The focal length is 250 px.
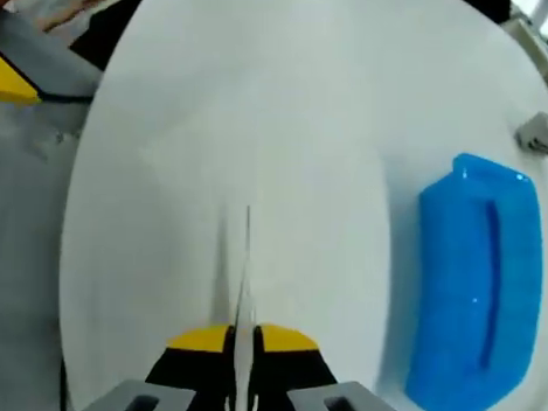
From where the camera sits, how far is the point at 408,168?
0.168 meters

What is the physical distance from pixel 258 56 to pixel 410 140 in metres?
0.144

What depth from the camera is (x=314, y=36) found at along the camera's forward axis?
0.650ft

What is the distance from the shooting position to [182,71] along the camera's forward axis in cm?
17.4

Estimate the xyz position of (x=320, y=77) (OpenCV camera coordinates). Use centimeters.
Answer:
(4.1, -10.4, 18.3)

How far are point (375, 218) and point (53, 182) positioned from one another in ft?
0.818

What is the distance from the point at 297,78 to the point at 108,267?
0.648 ft

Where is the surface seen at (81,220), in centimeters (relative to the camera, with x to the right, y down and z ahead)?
(-13.5, 1.1, 13.6)

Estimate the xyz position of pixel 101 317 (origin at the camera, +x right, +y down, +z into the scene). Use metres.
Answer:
(-0.110, 0.075, 0.121)

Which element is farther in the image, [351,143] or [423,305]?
[351,143]

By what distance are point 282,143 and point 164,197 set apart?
0.086m

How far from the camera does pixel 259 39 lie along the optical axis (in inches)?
7.52

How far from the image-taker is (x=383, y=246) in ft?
0.496

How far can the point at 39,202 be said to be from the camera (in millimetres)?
131

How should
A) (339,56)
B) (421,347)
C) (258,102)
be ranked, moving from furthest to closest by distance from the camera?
(339,56), (258,102), (421,347)

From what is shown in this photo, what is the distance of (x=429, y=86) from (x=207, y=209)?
0.244 m

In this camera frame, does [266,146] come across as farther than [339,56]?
No

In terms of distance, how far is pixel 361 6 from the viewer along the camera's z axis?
0.751ft

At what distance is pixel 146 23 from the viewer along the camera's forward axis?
19.3 cm

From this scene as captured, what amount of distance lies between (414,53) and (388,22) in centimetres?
5.8

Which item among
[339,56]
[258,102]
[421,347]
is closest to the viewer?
[421,347]

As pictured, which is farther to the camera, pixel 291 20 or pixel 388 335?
pixel 291 20

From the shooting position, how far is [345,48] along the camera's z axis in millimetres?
197
